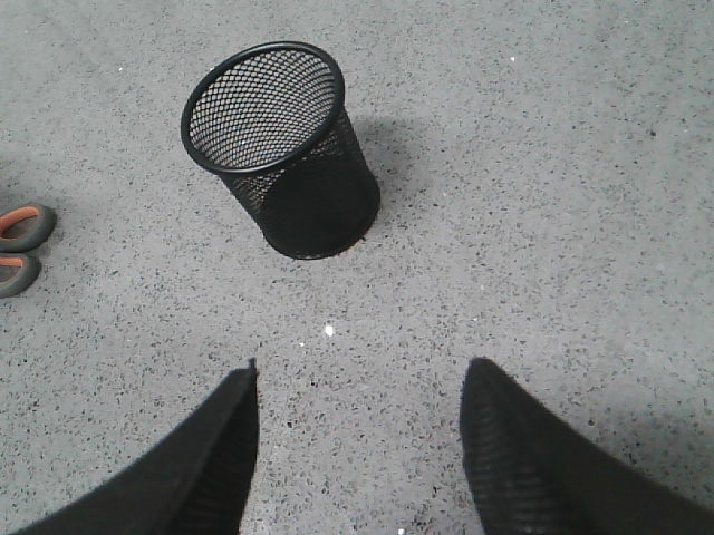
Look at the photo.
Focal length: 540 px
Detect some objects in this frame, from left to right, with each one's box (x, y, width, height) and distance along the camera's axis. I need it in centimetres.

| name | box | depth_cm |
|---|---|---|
| scissors | [0, 204, 56, 95] | 41.9 |
| black mesh pen holder | [181, 42, 198, 217] | 33.3 |

